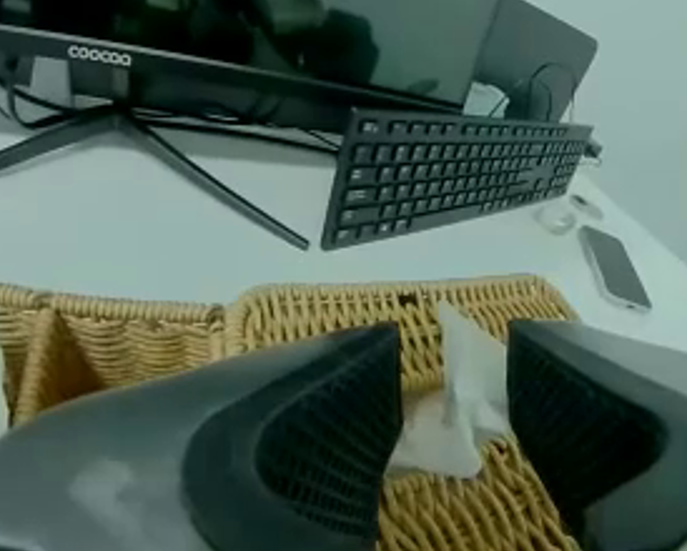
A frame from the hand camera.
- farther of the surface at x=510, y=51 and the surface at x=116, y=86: the surface at x=510, y=51
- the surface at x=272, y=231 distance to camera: 325 mm
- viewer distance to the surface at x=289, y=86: 273 mm
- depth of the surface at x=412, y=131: 281 mm
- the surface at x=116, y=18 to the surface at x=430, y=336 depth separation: 37 mm
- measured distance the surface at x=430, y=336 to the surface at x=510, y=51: 403 mm
